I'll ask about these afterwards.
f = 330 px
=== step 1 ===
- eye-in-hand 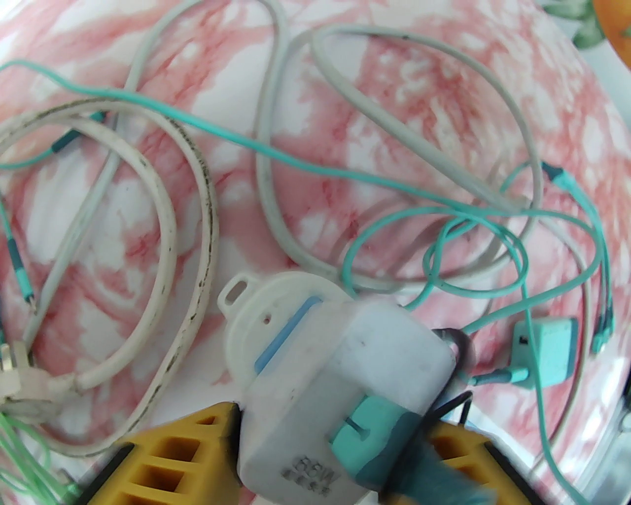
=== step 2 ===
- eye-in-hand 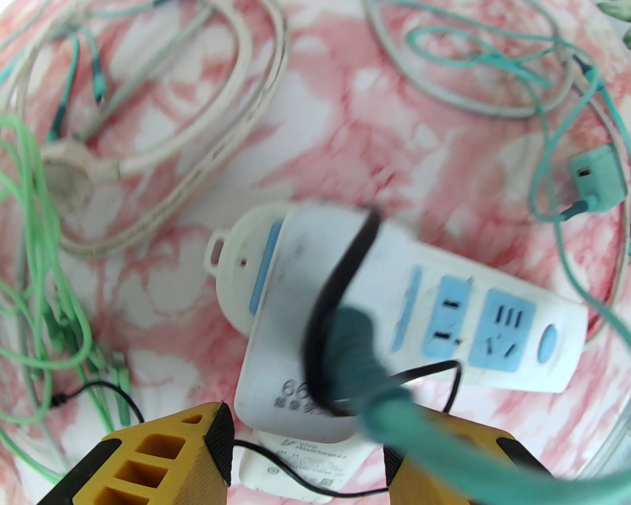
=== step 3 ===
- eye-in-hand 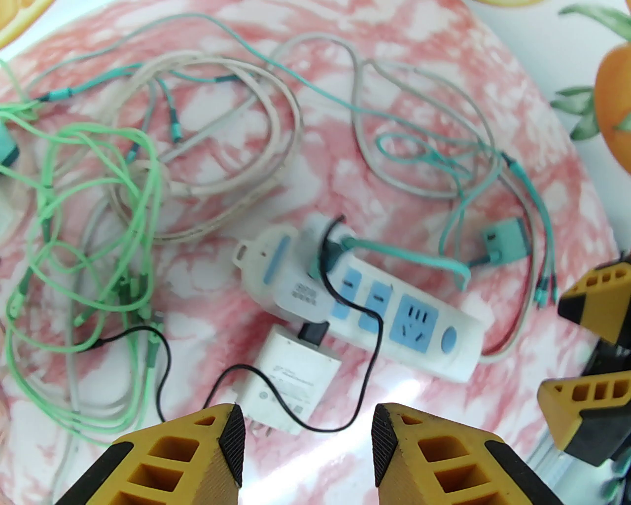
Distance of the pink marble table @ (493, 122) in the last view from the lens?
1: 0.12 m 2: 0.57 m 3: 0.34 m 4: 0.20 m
3

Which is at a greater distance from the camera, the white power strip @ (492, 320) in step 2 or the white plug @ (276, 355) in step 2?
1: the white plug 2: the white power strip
2

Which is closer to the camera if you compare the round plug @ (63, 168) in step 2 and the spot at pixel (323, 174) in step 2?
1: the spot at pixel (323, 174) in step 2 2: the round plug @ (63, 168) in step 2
2

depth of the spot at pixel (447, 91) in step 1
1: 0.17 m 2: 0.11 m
1

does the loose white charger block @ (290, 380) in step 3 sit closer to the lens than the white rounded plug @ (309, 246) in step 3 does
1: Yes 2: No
2

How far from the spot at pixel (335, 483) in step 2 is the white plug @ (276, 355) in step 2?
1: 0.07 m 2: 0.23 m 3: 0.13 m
1

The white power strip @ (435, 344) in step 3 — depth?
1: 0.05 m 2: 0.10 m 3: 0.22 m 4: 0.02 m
3

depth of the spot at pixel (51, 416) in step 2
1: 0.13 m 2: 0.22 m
1

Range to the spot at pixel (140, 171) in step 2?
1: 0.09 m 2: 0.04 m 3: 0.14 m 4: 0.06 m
3

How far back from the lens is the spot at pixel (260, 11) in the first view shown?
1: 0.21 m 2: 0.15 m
2

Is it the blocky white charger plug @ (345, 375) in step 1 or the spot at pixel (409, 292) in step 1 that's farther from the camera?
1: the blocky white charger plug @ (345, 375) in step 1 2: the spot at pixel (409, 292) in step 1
2

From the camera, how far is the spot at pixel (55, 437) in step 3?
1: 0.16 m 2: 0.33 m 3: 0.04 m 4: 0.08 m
1

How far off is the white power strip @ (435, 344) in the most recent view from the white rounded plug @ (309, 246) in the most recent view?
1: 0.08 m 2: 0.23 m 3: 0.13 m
3

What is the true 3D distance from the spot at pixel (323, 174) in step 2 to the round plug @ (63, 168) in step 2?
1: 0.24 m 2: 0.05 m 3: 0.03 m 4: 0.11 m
4

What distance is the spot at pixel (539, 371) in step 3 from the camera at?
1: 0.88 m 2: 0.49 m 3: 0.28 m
3

